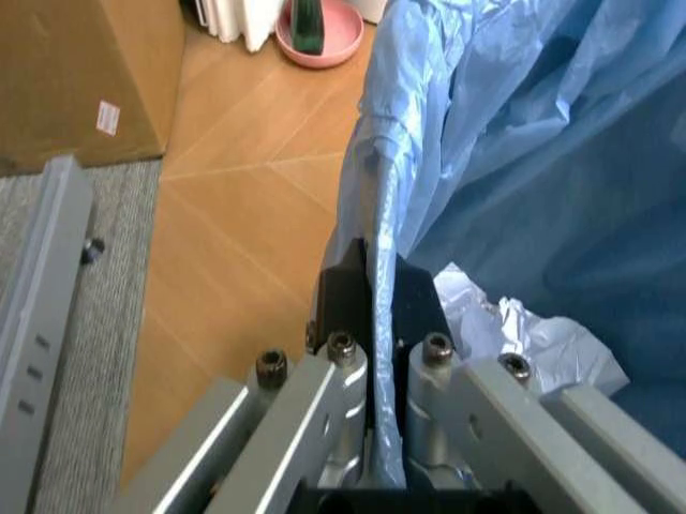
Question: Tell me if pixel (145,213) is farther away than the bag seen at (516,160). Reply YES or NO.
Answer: YES

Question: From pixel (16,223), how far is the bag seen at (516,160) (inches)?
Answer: 29.3

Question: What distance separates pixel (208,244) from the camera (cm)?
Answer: 56.8

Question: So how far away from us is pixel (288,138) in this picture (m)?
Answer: 0.686

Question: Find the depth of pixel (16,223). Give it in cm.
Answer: 57.4

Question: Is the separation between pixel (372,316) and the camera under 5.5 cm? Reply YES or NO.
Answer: NO

